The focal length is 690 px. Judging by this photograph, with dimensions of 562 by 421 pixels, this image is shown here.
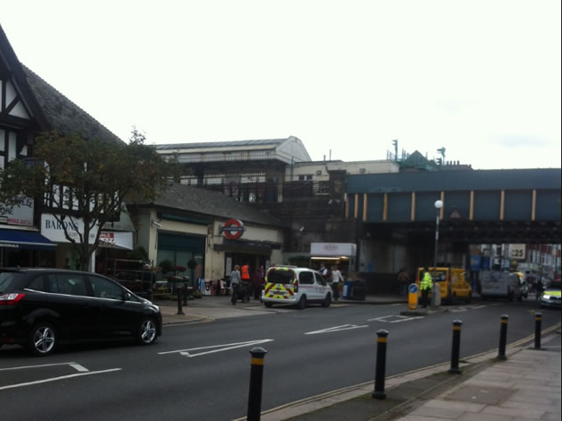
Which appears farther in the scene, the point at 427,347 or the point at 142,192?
the point at 142,192

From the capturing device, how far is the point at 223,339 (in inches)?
618

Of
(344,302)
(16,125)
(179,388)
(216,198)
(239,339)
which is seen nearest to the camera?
(179,388)

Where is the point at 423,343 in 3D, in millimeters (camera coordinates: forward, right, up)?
(16659, 3463, -3235)

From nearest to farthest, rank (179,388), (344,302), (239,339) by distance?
(179,388), (239,339), (344,302)

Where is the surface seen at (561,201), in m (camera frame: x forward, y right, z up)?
(2.92, 1.19, 0.04)

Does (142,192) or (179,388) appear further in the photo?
(142,192)

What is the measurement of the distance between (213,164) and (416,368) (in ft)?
161

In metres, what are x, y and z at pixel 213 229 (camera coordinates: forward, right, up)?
(35.72, -3.50, -1.00)

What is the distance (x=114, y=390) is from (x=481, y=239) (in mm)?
47972

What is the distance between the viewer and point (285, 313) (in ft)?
82.5

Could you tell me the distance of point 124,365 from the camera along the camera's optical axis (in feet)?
37.9

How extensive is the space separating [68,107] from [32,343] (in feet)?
59.6

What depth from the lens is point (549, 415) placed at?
7.60 metres

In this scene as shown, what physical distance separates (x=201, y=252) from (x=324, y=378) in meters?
24.3

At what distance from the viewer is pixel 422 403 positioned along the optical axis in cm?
847

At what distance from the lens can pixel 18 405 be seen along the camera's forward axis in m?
8.16

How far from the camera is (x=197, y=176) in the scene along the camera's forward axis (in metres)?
60.7

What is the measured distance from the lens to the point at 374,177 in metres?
42.8

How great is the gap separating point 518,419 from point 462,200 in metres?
32.9

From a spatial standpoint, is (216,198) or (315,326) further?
(216,198)

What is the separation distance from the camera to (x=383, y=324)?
21.4m

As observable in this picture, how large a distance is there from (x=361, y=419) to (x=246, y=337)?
871cm
